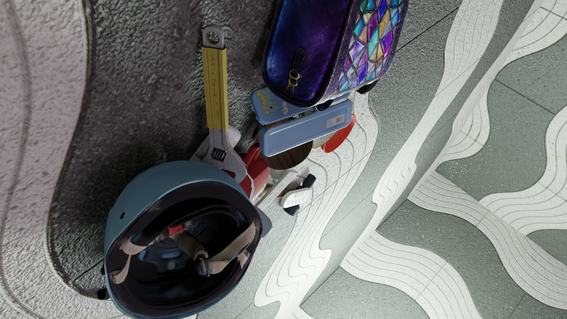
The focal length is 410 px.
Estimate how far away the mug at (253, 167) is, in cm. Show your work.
Endpoints: (254, 144), (254, 199)
True size ≈ 10.0 cm
Size in pixels = 199 − 144 = 55 px
Depth = focal length × true size / size in pixels = 410 × 10.0 / 55 = 74.5 cm
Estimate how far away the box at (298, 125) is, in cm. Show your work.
Endpoints: (252, 109), (353, 109)
True size ≈ 18.2 cm
Size in pixels = 353 − 252 = 101 px
Depth = focal length × true size / size in pixels = 410 × 18.2 / 101 = 73.9 cm
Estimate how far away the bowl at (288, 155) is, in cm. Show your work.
Endpoints: (263, 126), (299, 164)
True size ≈ 10.4 cm
Size in pixels = √((299 − 263)² + (164 − 126)²) = 52 px
Depth = focal length × true size / size in pixels = 410 × 10.4 / 52 = 82.0 cm
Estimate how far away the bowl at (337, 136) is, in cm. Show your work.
Endpoints: (356, 118), (323, 151)
True size ≈ 11.7 cm
Size in pixels = √((356 − 323)² + (151 − 118)²) = 47 px
Depth = focal length × true size / size in pixels = 410 × 11.7 / 47 = 102.1 cm
